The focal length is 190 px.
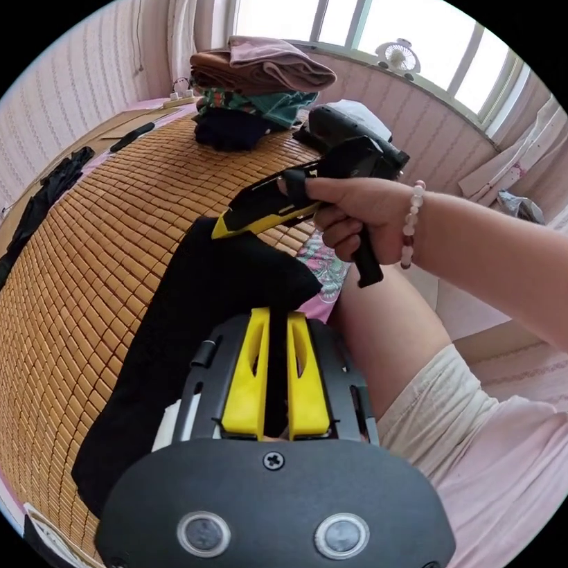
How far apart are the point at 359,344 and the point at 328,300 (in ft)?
0.417

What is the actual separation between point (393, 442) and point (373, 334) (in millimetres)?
186

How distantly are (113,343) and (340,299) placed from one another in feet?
1.649

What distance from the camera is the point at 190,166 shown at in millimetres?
567

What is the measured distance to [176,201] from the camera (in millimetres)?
483

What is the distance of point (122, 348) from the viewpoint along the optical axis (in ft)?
0.971

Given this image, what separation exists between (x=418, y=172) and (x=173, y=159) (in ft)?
6.035

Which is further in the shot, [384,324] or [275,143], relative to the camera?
[275,143]

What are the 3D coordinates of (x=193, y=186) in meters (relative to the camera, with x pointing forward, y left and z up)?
(0.516, 0.267, 0.298)

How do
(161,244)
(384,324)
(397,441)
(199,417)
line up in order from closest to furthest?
1. (199,417)
2. (397,441)
3. (384,324)
4. (161,244)

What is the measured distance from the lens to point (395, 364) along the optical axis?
26.5cm

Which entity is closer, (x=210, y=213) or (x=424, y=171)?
(x=210, y=213)

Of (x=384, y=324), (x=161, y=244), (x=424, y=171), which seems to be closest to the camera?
(x=384, y=324)

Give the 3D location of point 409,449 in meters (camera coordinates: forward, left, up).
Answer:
(0.165, -0.171, -0.213)

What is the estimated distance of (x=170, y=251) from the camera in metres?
0.408

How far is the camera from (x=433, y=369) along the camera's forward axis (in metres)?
0.224

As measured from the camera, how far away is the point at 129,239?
1.365 ft

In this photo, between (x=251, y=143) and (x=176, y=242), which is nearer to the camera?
(x=176, y=242)

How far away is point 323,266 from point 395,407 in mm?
322

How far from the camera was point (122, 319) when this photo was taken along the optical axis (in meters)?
0.323

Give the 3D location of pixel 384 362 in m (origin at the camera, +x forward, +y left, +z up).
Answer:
(0.281, -0.167, -0.126)

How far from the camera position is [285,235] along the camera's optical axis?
1.491 ft

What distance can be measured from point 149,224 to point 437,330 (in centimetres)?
69.7
